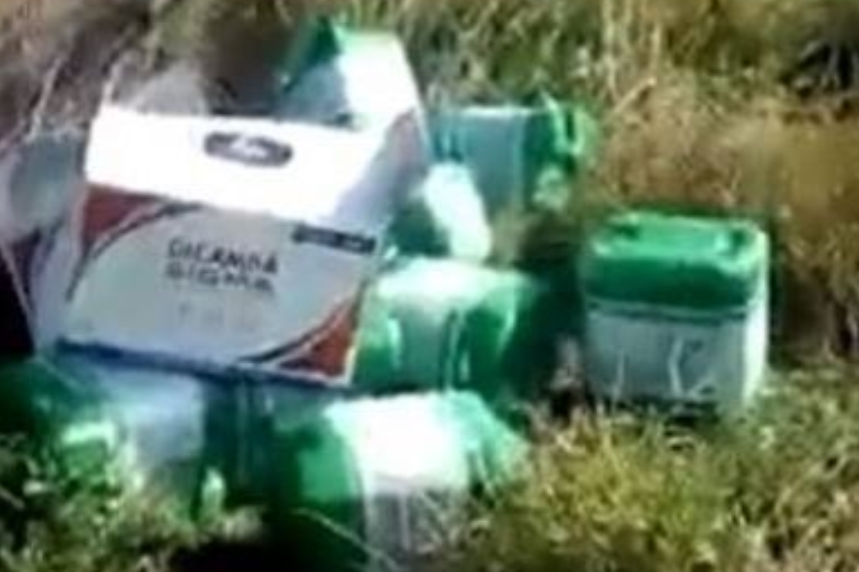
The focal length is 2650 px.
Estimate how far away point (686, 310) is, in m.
3.77
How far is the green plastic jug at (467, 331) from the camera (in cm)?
385.9
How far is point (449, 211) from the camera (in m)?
4.03
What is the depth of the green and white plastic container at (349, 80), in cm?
427.0
